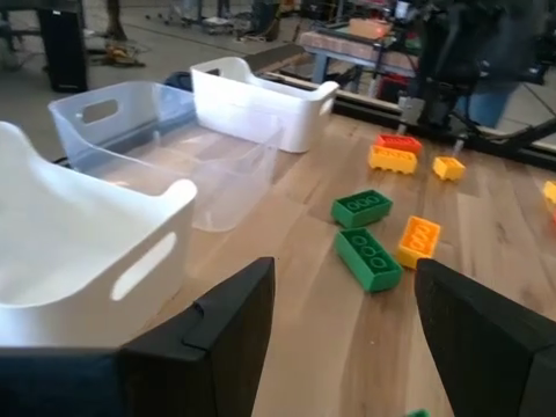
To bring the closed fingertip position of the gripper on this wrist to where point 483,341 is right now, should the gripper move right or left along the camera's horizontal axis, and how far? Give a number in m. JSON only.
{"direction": "right", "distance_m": 0.018}

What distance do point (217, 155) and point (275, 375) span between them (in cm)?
32.3

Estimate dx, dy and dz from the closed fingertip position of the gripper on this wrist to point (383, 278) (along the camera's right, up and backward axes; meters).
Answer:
(0.068, -0.039, -0.200)

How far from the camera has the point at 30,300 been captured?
10.68 inches

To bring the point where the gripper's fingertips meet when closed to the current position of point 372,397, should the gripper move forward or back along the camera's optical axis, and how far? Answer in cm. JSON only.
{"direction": "forward", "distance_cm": 12.7}

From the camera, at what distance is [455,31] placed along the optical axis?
20.37 inches

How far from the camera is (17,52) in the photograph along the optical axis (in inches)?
145.70

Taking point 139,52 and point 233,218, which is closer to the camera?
point 233,218

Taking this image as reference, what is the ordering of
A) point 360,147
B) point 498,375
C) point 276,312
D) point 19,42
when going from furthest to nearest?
point 19,42, point 360,147, point 276,312, point 498,375

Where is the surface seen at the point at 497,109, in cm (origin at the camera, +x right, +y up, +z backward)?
(40.7, 18.5, -65.6)

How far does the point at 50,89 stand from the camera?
3110mm

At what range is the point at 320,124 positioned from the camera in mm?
556

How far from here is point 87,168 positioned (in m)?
0.378

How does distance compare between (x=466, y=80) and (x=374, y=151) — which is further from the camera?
(x=466, y=80)

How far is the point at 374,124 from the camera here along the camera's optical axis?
2.314 feet

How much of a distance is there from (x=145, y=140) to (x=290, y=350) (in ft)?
1.136

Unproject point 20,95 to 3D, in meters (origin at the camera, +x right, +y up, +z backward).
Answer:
(-1.867, 0.824, -2.932)

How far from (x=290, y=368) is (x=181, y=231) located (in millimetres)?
117

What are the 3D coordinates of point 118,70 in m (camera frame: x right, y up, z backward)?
(-1.355, 1.188, -3.369)

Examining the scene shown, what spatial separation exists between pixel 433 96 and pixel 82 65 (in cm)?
308.6

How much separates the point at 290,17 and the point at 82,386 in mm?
5485

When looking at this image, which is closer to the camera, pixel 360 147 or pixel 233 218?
pixel 233 218

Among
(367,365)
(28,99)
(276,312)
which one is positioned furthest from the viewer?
(28,99)

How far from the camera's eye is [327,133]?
629 mm

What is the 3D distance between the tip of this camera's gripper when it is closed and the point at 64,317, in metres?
0.145

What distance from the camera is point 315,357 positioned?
0.841ft
